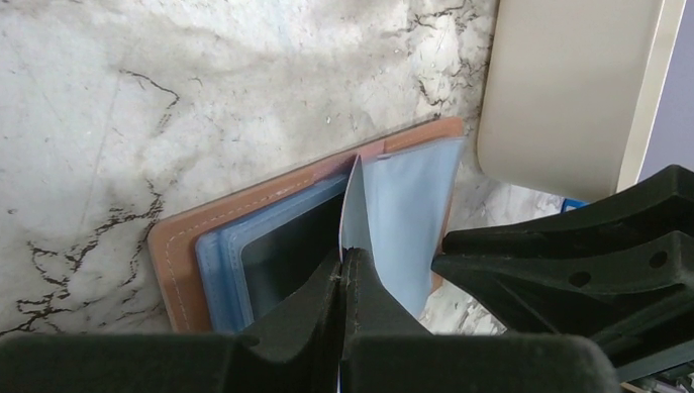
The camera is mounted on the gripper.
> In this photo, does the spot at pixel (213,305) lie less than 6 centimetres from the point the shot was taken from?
No.
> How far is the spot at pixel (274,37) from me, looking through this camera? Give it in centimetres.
13.3 centimetres.
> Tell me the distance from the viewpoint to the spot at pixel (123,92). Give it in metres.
0.104 metres.
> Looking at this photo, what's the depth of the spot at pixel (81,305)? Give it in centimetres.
10.8 centimetres.
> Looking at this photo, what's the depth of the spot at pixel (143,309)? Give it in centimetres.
12.1 centimetres.
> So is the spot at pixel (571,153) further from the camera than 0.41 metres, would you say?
No.
